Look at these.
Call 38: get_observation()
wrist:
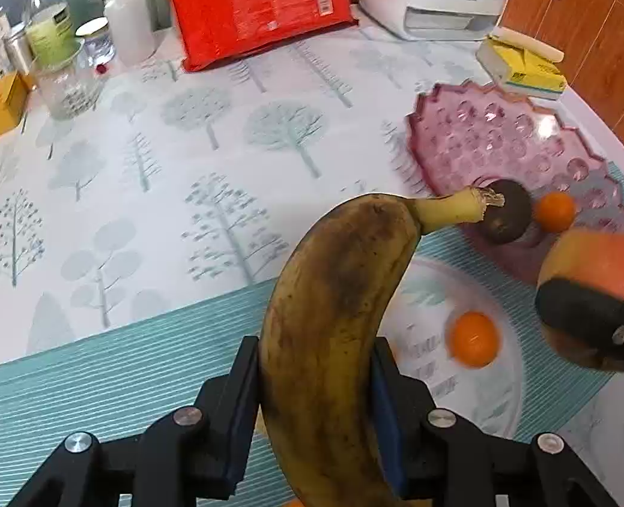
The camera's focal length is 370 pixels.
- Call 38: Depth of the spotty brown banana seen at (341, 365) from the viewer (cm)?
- 9.8 cm.
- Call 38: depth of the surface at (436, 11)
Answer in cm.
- 47.0 cm.
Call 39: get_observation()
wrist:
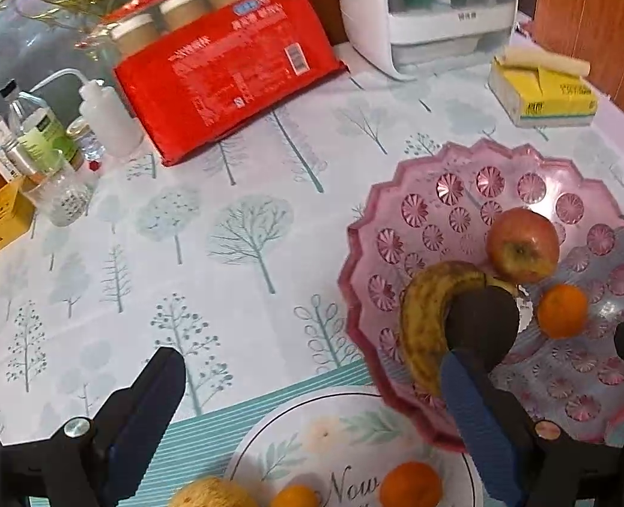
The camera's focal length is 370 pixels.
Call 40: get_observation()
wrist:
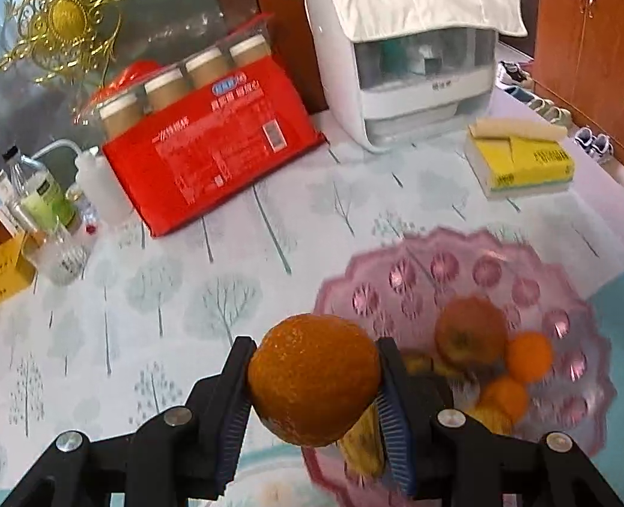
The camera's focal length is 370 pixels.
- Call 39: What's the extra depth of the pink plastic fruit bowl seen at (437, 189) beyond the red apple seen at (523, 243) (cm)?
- 5.4 cm.
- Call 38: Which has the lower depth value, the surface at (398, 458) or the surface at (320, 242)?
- The surface at (398, 458).
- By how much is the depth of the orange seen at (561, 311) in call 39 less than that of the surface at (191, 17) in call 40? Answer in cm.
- 25.6 cm.
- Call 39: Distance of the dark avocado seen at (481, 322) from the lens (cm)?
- 23.6 cm.
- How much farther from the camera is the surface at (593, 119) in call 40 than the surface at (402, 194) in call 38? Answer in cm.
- 112.2 cm.
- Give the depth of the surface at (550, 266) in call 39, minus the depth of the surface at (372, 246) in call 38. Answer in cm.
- 14.7 cm.
